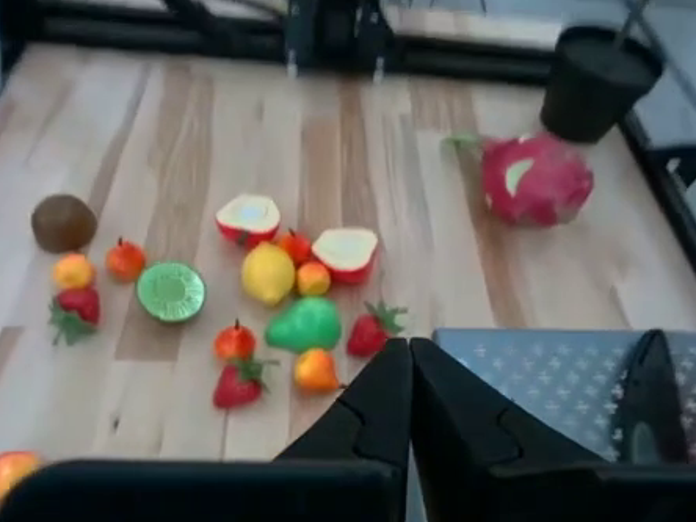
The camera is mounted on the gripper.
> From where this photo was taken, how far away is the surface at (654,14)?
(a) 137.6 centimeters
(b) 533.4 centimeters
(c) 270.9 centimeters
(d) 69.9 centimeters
c
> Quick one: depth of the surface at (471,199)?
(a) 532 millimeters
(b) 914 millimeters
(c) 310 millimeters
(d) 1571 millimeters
a
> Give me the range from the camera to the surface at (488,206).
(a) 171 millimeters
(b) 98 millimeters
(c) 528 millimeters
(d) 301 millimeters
c
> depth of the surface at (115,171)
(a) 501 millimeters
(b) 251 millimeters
a
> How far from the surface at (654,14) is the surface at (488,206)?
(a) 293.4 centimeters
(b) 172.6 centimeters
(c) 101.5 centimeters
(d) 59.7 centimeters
a
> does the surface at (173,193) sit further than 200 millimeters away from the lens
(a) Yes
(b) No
a
